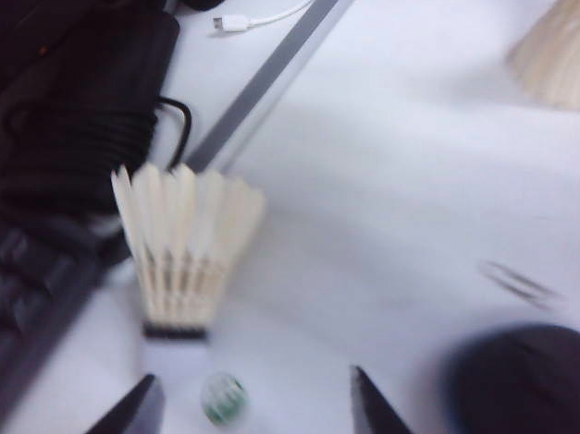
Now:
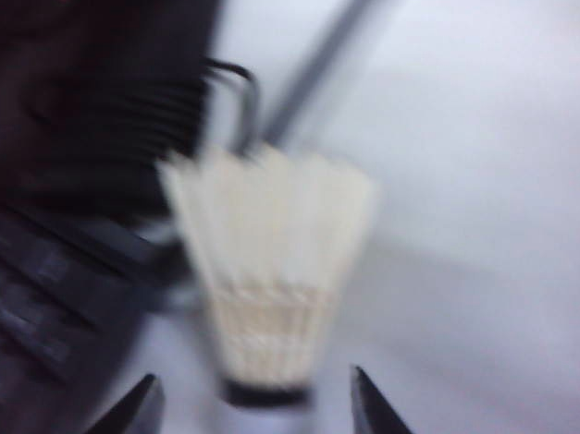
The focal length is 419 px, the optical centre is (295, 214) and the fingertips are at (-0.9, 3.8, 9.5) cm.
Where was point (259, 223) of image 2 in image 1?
[175, 215]
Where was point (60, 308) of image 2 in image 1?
[25, 280]
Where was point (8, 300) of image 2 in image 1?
out of view
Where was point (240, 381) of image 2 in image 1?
[153, 323]
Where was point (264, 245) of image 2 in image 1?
[177, 230]
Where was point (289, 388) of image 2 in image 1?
[189, 328]
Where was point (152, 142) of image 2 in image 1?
[106, 158]
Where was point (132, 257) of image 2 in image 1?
[85, 245]
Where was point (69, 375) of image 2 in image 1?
[29, 328]
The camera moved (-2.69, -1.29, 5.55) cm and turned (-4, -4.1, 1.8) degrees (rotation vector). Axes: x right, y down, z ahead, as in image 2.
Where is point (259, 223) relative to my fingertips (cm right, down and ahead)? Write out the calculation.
In image 1: (175, 215)
Lens distortion: small
Corrected for the turn = (175, 215) rotated by (4, 4.1, -1.8) degrees = (206, 189)
Shift in x = 206 - 259 = -53 px
Pixels from centre = 206 - 295 = -89 px
Depth = (focal length * move right - pixels from centre * move ahead) / shift = (419 * (-2.69) - (-89) * 5.55) / (-53) = (-1127.11 - (-493.95)) / (-53) = -633.16 / (-53) = 11.9 cm
Right of the camera = (x - centre x) * depth / focal length = (259 - 295) * 11.9 / 419 = -1.0 cm
Down from the camera = (y - centre y) * depth / focal length = (223 - 214) * 11.9 / 419 = 0.3 cm
Offset = (right, down, depth) - fingertips = (-1.0, 0.3, 11.9) - (-0.9, 3.8, 9.5) = (-0.1, -3.5, 2.4) cm
Between the fingers? no
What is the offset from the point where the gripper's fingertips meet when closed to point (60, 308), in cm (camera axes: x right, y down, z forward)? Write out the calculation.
In image 1: (25, 280)
Lens distortion: small
Corrected for the turn = (25, 280) rotated by (4, 4.1, -1.8) degrees = (69, 256)
Shift in y = 256 - 308 = -52 px
Pixels from centre = 256 - 214 = 42 px
Depth = (focal length * move down - pixels from centre * move ahead) / shift = (419 * (-1.29) - 42 * 5.55) / (-52) = (-540.51 - 233.1) / (-52) = -773.61 / (-52) = 14.9 cm
Right of the camera = (x - centre x) * depth / focal length = (60 - 295) * 14.9 / 419 = -8.4 cm
Down from the camera = (y - centre y) * depth / focal length = (308 - 214) * 14.9 / 419 = 3.3 cm
Offset = (right, down, depth) - fingertips = (-8.4, 3.3, 14.9) - (-0.9, 3.8, 9.5) = (-7.5, -0.5, 5.4) cm
Between the fingers? no
